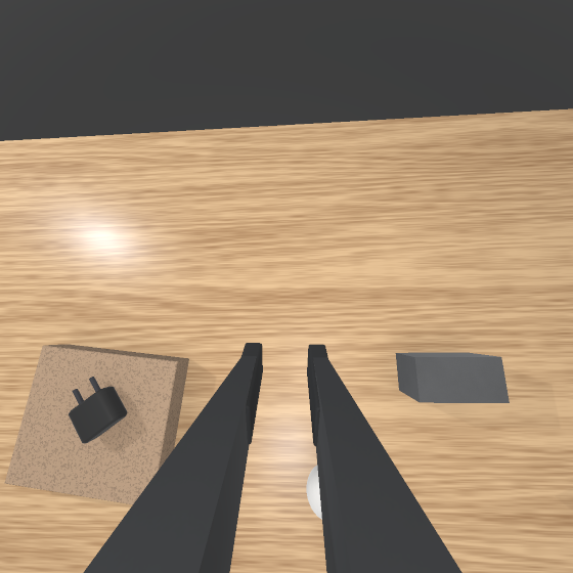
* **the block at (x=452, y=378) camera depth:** 210 mm.
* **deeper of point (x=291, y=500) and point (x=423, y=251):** Point (x=423, y=251).
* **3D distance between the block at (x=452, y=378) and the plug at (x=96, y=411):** 323 mm.
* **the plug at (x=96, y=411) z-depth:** 218 mm.
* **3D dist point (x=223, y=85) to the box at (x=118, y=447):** 1496 mm.
